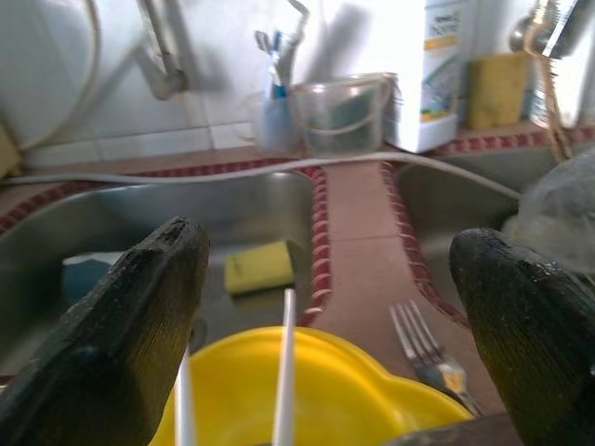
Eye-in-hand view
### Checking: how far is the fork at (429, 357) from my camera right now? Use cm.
Depth: 21.7cm.

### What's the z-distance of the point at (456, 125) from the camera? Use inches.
Approximately 20.6in.

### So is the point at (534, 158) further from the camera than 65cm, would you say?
nope

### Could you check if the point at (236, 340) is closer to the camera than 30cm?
yep

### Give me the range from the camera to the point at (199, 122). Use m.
It's roughly 0.566m from the lens.

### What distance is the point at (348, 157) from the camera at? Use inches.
The depth is 18.1in.

